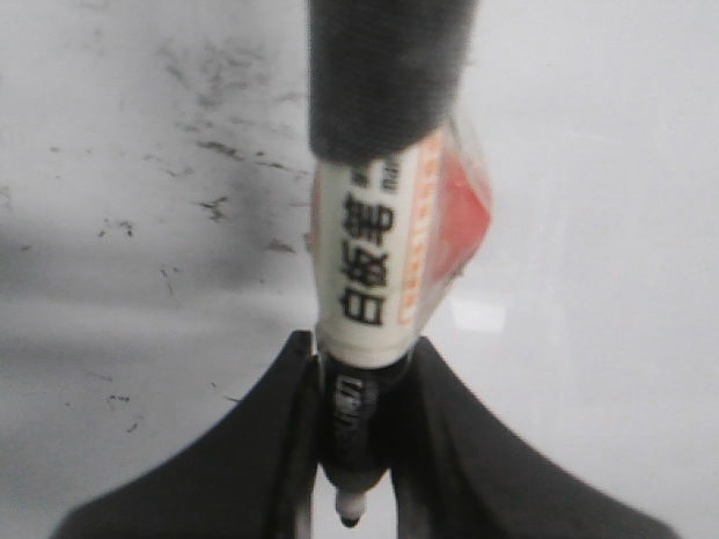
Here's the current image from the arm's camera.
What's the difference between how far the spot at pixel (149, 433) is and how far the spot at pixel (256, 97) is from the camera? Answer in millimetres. 67 millimetres
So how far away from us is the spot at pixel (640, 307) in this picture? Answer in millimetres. 170 millimetres
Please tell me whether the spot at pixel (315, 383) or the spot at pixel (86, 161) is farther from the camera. The spot at pixel (86, 161)
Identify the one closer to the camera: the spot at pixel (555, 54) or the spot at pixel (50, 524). The spot at pixel (555, 54)
